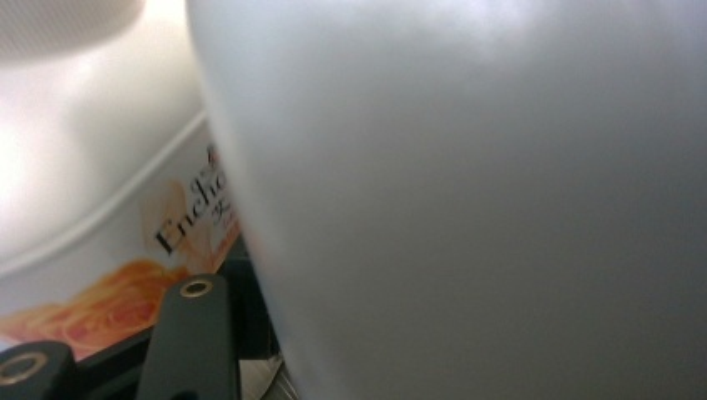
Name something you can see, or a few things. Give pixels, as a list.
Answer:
- orange-labelled bottle (107, 250)

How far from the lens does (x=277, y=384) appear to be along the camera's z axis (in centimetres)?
19.3
